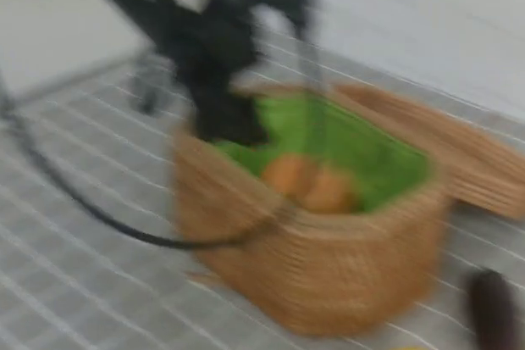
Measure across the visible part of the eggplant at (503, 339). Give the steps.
Actual size: about 3.6 cm
Opposite edges: (476, 345), (520, 336)
Apparent size = sqrt((520 - 476)^2 + (345 - 336)^2) = 45 px
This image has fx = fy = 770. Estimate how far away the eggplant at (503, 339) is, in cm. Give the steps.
Depth = focal length * actual size / apparent size = 770 * 3.6 / 45 = 61.6 cm
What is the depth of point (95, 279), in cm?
73.9
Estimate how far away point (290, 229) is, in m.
0.593
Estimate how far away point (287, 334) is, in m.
0.674
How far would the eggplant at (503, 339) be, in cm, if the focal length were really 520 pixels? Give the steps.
Depth = focal length * actual size / apparent size = 520 * 3.6 / 45 = 41.6 cm
